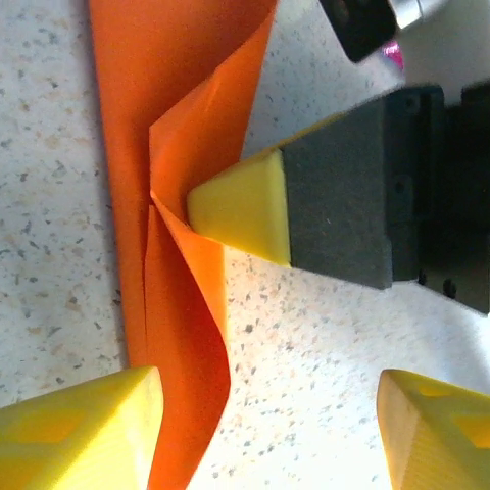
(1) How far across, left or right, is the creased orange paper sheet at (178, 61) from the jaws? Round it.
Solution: left 4 centimeters
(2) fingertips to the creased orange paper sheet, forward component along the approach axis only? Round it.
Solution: approx. 10 centimeters
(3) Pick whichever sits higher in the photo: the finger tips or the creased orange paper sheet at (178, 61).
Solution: the creased orange paper sheet at (178, 61)
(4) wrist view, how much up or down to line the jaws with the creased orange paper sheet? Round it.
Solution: up 7 centimeters
